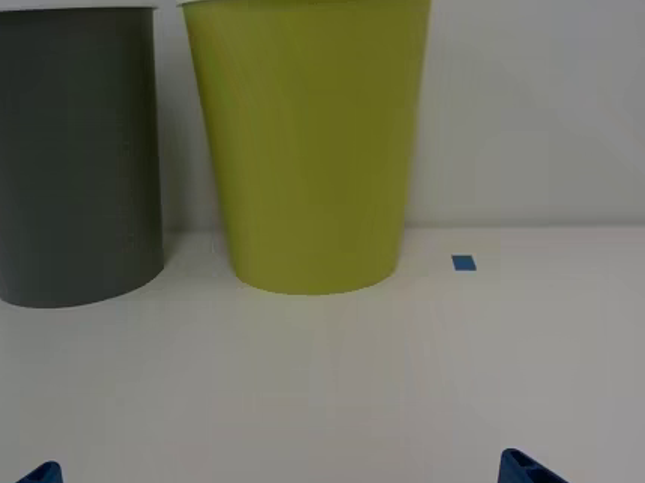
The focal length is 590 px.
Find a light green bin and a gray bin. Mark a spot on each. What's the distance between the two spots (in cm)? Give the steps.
Light green bin: at (310, 128), depth ~ 43.2 cm
Gray bin: at (51, 152), depth ~ 43.6 cm
Gap across the image ~ 19.2 cm
Depth gap = 43.6 - 43.2 = 0.4 cm
Total distance = sqrt(gap across the image**2 + depth gap**2) = sqrt(19.2**2 + 0.4**2) = 19.2 cm
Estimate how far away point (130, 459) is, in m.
0.317
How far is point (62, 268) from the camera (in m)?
0.482
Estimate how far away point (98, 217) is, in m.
0.476
